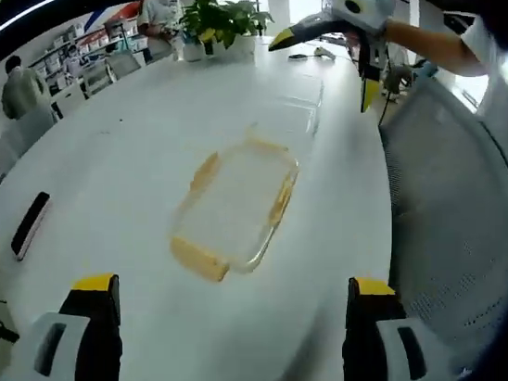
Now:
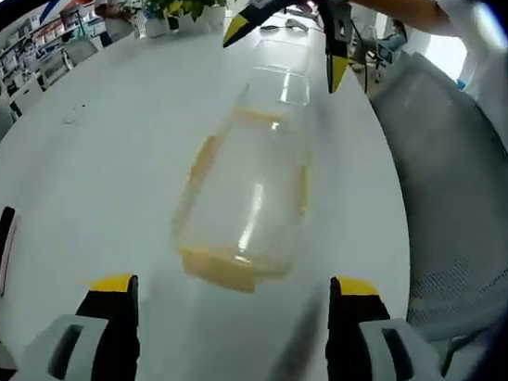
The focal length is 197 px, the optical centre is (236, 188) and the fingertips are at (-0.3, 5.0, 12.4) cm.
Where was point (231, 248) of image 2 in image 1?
[212, 246]
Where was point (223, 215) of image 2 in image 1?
[213, 220]
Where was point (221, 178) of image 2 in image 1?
[217, 192]
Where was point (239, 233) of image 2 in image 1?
[222, 235]
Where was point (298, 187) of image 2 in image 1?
[280, 204]
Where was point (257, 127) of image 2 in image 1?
[257, 152]
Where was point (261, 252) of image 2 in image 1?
[236, 252]
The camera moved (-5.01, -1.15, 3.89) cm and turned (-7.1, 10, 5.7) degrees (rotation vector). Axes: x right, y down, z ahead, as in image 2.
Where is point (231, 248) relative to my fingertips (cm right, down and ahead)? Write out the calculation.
In image 1: (212, 246)
Lens distortion: small
Without the rotation = (212, 246) rotated by (7.1, -10, -5.7) degrees = (182, 226)
Shift in x = 182 - 231 = -49 px
Pixels from centre = 182 - 236 = -54 px
Depth = (focal length * move right - pixels from centre * move ahead) / shift = (197 * (-5.01) - (-54) * 3.89) / (-49) = (-986.97 - (-210.06)) / (-49) = -776.91 / (-49) = 15.9 cm
Right of the camera ≈ -0.4 cm
Down from the camera ≈ 5.1 cm
Offset = (right, down, depth) - fingertips = (-0.4, 5.1, 15.9) - (-0.3, 5.0, 12.4) = (-0.1, 0.1, 3.5) cm
Between the fingers? no
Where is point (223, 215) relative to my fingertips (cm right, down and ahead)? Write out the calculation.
In image 1: (213, 220)
Lens distortion: small
Without the rotation = (213, 220) rotated by (7.1, -10, -5.7) degrees = (180, 200)
Shift in x = 180 - 223 = -43 px
Pixels from centre = 180 - 236 = -56 px
Depth = (focal length * move right - pixels from centre * move ahead) / shift = (197 * (-5.01) - (-56) * 3.89) / (-43) = (-986.97 - (-217.84)) / (-43) = -769.13 / (-43) = 17.9 cm
Right of the camera = (x - centre x) * depth / focal length = (223 - 236) * 17.9 / 197 = -1.2 cm
Down from the camera = (y - centre y) * depth / focal length = (215 - 188) * 17.9 / 197 = 2.5 cm
Offset = (right, down, depth) - fingertips = (-1.2, 2.5, 17.9) - (-0.3, 5.0, 12.4) = (-0.9, -2.5, 5.5) cm
Between the fingers? no
